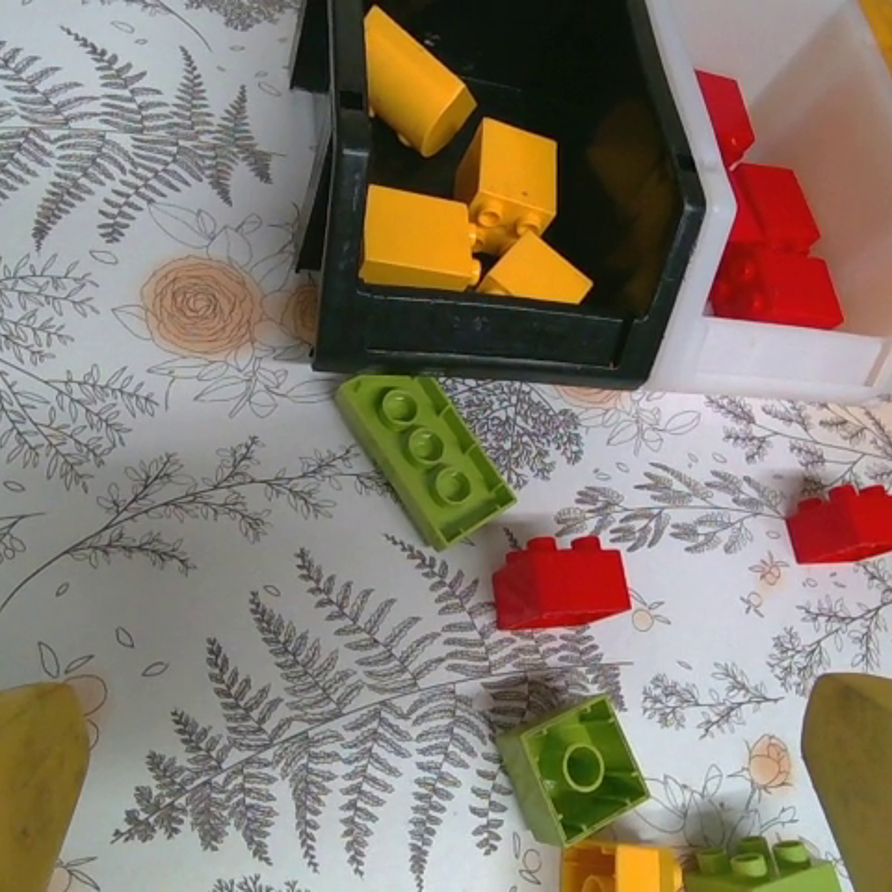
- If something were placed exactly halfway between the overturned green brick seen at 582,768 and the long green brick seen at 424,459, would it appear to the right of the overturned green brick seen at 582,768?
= no
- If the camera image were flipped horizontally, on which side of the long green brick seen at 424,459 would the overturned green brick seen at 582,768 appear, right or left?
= left
